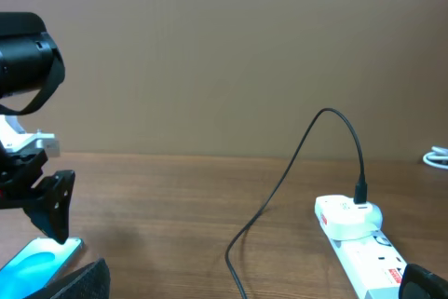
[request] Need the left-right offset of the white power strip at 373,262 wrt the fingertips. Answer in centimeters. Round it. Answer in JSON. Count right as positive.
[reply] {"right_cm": 13}
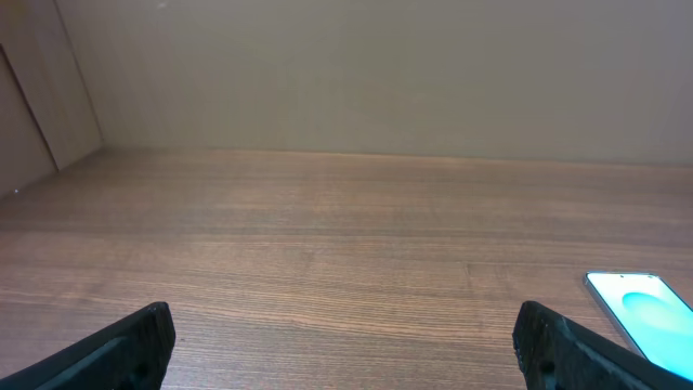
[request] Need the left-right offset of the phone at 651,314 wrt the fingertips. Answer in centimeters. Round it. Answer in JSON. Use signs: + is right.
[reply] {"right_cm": 27}
